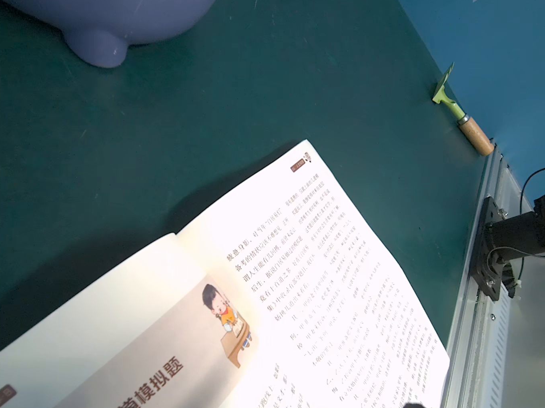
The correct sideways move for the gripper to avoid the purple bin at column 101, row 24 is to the right.
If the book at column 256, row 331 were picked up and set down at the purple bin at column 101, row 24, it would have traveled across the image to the left.
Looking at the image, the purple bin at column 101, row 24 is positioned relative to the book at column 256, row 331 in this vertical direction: up.
